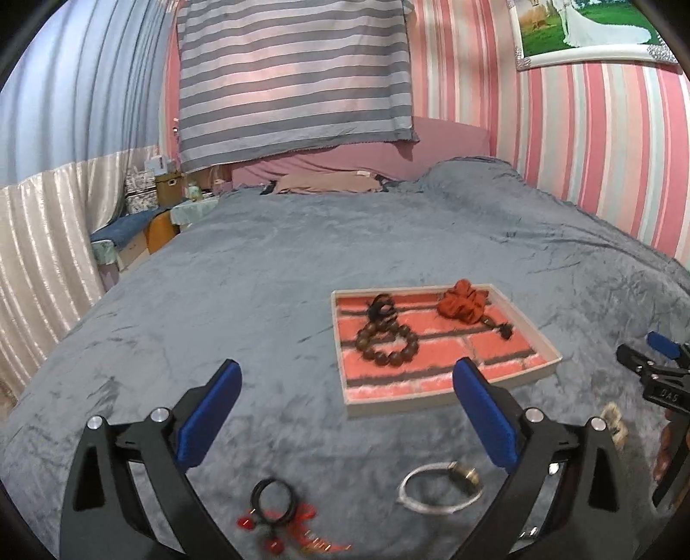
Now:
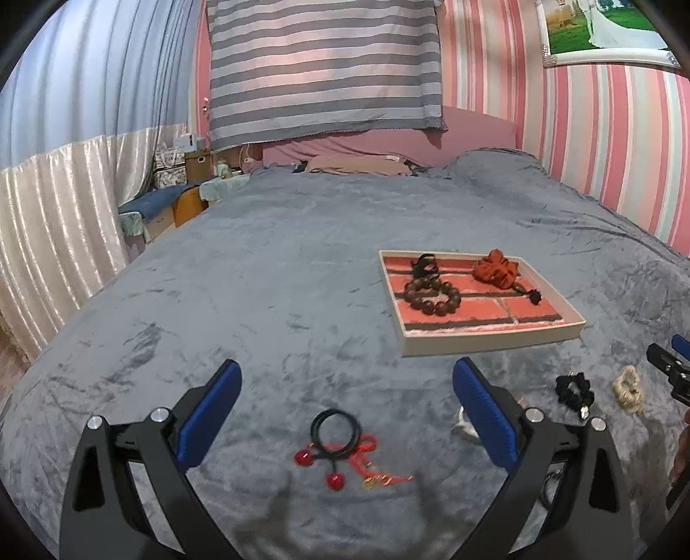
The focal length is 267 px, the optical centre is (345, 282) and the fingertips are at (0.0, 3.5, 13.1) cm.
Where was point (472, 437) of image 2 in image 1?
[415, 511]
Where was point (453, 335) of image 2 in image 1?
[403, 393]
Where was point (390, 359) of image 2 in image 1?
[334, 423]
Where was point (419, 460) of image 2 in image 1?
[358, 530]
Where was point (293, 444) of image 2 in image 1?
[237, 508]
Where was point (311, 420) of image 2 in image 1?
[252, 488]
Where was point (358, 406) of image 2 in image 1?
[298, 474]
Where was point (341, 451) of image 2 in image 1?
[279, 520]
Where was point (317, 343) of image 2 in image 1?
[261, 403]
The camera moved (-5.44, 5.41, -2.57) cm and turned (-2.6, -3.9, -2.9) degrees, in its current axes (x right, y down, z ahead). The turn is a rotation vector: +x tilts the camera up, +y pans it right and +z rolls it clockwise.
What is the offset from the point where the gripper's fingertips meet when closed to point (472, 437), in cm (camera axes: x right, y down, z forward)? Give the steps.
Same point in image 1: (415, 511)
Lens distortion: too large to triangulate
Depth by eye ~ 19.8 cm
Right of the camera ~ 11.9 cm
Down from the camera ~ 14.6 cm
From the fingertips = (right, down, depth) - fingertips = (11.9, 14.6, 19.8) - (0.0, 3.5, 13.1) = (11.9, 11.1, 6.7) cm
Would the fingertips close on that exact spot? no
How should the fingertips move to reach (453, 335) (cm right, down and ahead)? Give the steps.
Same point in image 1: (403, 393)
Lens distortion: too large to triangulate
Depth by eye ~ 29.2 cm
Right of the camera ~ 12.6 cm
Down from the camera ~ 6.2 cm
From the fingertips = (right, down, depth) - fingertips = (12.6, 6.2, 29.2) - (0.0, 3.5, 13.1) = (12.6, 2.7, 16.1) cm
Would the fingertips close on that exact spot? no
